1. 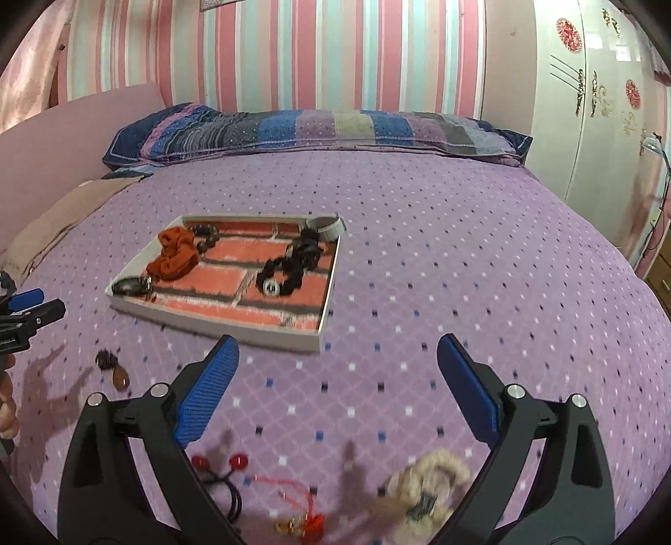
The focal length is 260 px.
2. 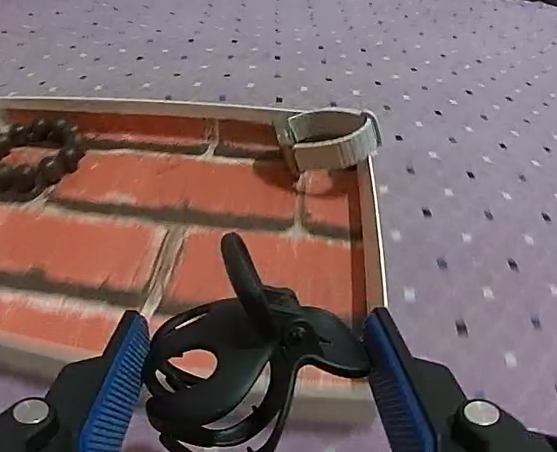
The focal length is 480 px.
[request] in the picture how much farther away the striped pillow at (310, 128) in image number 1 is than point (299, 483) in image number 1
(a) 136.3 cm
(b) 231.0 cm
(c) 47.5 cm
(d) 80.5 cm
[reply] d
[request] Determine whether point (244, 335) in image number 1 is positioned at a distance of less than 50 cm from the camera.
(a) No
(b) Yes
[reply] b
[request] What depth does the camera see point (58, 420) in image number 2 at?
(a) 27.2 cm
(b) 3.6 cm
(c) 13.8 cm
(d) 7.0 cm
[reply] d
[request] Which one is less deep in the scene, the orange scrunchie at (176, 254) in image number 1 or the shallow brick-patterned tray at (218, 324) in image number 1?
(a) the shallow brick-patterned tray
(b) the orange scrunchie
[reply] a
